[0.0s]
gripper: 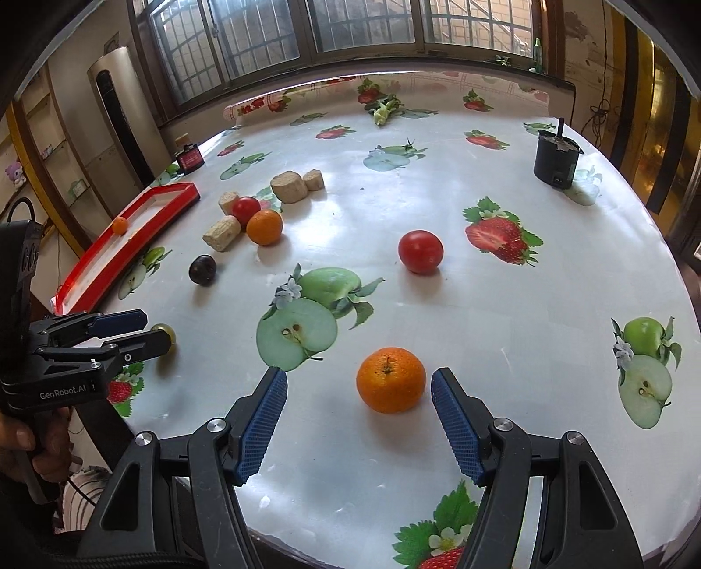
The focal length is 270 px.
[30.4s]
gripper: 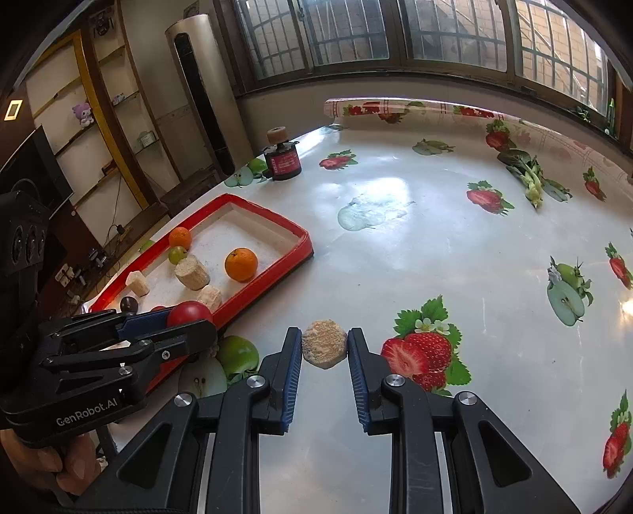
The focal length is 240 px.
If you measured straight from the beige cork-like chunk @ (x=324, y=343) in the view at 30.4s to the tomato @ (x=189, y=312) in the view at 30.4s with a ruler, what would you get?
I get 9.5 cm.
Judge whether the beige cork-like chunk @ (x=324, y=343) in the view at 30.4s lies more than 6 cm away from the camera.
Yep.
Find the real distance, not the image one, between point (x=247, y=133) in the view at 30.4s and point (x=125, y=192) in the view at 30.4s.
My estimate is 120.9 cm.
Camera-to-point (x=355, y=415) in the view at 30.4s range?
Approximately 15.0 cm.
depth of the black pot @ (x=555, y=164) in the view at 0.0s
Roughly 23.0 cm.
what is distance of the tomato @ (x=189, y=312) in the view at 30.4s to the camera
14.4 cm, roughly.
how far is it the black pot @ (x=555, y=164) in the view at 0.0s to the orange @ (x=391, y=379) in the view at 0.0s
Estimated: 32.1 cm.
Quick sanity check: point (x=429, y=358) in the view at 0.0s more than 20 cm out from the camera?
Nope.
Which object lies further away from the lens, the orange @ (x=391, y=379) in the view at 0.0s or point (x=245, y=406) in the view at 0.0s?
I think the orange @ (x=391, y=379) in the view at 0.0s.
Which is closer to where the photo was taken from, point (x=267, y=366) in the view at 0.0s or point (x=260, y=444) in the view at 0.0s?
Point (x=260, y=444) in the view at 0.0s sits closer.
